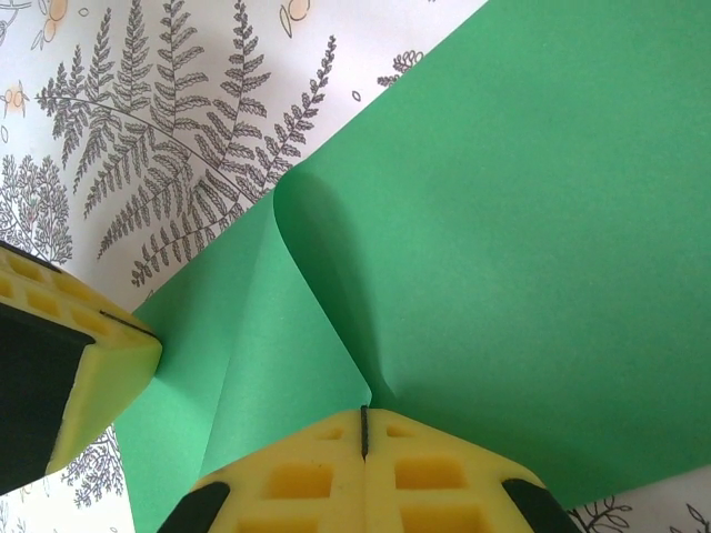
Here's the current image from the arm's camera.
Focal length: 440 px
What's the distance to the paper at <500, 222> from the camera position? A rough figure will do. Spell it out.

four inches

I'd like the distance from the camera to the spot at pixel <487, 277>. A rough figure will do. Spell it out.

four inches

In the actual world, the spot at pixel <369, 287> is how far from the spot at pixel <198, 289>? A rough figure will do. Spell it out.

two inches

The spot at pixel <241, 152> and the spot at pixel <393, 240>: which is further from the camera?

the spot at pixel <241, 152>

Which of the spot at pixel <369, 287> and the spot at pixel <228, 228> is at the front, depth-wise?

the spot at pixel <369, 287>

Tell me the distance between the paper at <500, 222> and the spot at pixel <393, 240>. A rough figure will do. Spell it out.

one inch

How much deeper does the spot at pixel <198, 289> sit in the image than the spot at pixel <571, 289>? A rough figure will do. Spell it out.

two inches

